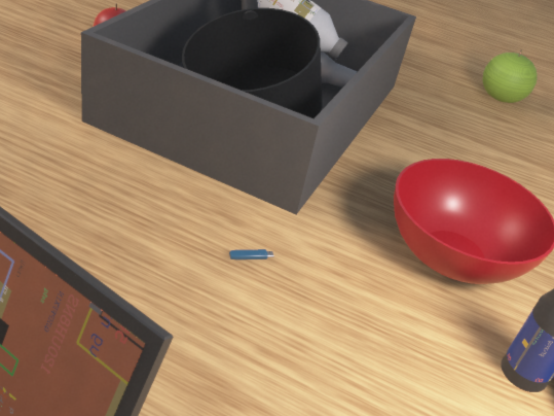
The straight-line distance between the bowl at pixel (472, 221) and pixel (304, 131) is 242 millimeters.
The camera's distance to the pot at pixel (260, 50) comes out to 882 millimeters.
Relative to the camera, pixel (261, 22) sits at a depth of 848 millimeters.
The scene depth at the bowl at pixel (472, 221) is 765 millimeters.
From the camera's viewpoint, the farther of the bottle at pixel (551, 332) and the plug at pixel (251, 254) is the plug.
